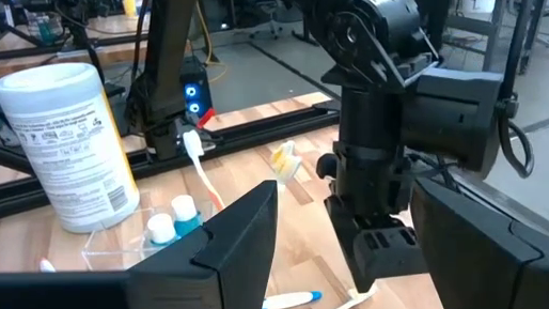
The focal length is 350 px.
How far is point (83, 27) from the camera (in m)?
1.449
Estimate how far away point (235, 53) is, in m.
4.602
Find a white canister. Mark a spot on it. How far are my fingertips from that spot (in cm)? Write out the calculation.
Where the fingertips would meet: at (351, 196), depth ≈ 10.9 cm
White canister: at (69, 147), depth ≈ 42.0 cm
Forward = object depth − fingertip depth = 42.0 − 10.9 = 31.1 cm
Right of the fingertips ≈ -31.3 cm
Down from the fingertips ≈ -0.6 cm
Total distance = √(forward² + right² + down²) = √(31.1² + (-31.3)² + (-0.6)²) = 44.1 cm
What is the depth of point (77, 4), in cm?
139.8
